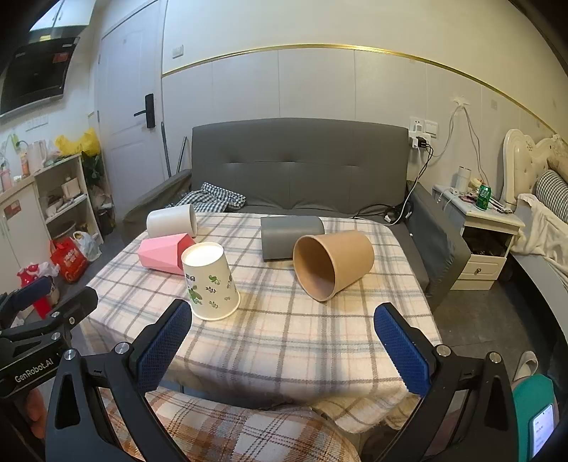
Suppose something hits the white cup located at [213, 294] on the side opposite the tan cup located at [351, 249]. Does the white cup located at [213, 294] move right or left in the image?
right

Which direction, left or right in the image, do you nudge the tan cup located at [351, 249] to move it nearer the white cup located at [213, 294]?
left

